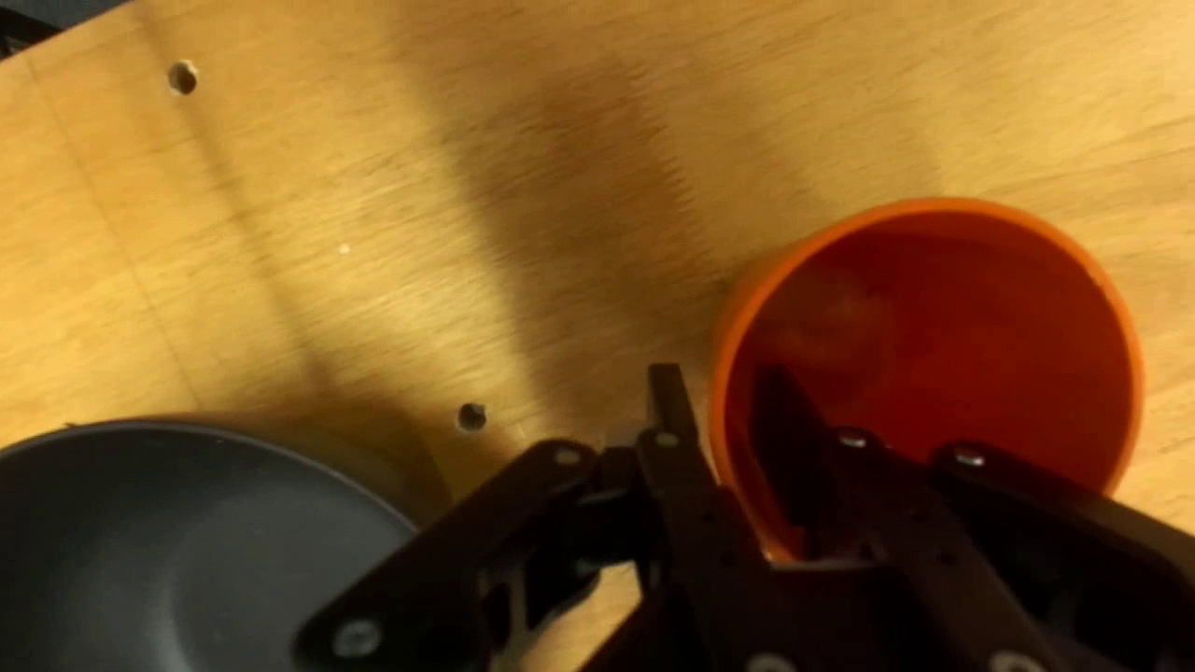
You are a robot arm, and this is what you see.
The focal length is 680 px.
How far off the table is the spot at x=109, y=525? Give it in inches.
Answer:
0.9 inches
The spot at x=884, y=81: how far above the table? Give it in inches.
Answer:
0.0 inches
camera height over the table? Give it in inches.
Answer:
8.1 inches
